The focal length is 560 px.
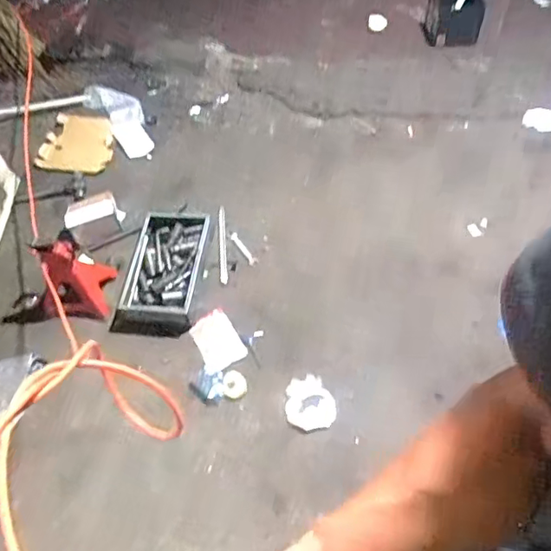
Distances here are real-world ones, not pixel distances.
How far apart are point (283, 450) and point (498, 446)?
1.121 metres

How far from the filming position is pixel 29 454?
1.299 metres

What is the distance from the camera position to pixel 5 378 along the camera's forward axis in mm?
1595

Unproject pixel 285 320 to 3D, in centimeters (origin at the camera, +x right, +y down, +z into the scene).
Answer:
(2.7, 12.8, 158.7)

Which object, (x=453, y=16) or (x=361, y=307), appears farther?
(x=453, y=16)

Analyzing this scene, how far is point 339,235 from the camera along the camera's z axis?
1.693m

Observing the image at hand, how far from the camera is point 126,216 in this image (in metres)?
1.767

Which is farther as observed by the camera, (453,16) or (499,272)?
(453,16)

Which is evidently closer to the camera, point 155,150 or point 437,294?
point 437,294

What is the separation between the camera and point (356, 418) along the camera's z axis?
56.26 inches

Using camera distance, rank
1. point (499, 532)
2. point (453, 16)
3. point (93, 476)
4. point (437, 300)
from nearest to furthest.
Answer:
point (499, 532)
point (93, 476)
point (437, 300)
point (453, 16)

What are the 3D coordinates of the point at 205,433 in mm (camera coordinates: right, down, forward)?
(-176, 396, 1411)

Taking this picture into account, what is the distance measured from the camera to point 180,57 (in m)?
2.156

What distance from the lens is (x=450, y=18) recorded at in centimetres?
185.3

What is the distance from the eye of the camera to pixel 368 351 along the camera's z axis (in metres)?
1.521

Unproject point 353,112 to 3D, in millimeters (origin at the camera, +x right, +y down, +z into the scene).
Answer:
(263, -556, 1892)

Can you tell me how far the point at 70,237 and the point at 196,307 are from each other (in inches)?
18.38

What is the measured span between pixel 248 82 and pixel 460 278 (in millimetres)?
999

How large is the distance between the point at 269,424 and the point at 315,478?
174 millimetres

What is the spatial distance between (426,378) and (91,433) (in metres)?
0.860

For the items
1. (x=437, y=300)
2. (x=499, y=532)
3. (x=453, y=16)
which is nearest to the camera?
(x=499, y=532)

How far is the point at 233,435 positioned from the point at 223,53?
133.4cm

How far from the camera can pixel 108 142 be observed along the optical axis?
6.301ft
